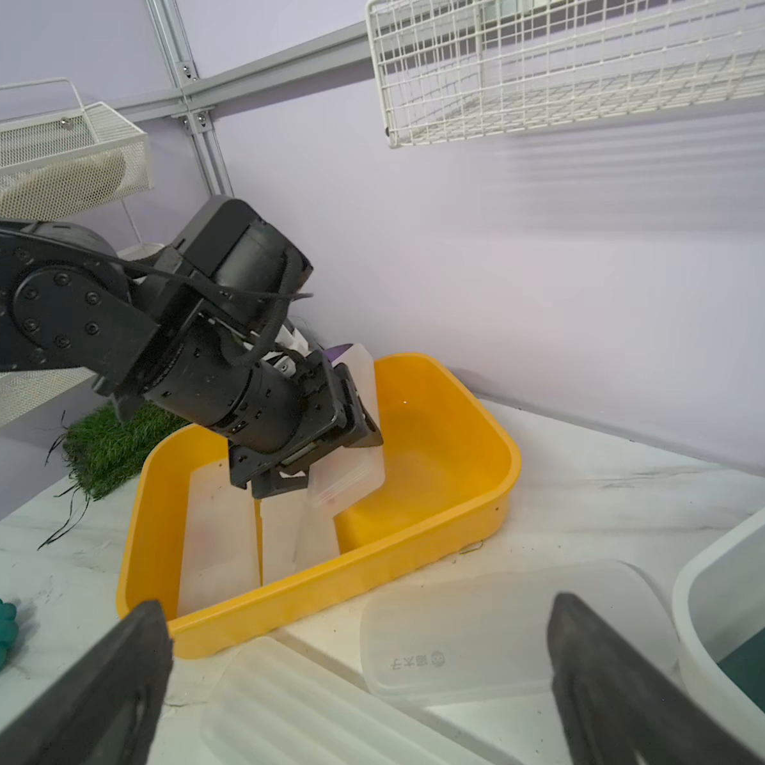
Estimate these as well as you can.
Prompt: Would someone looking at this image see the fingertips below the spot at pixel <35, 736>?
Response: no

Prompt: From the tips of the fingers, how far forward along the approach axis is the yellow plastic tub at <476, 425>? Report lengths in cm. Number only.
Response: 31.0

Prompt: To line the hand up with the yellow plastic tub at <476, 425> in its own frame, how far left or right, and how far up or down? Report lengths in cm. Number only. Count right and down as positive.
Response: [12.4, 15.0]

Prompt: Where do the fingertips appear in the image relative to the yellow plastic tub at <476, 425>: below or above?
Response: below

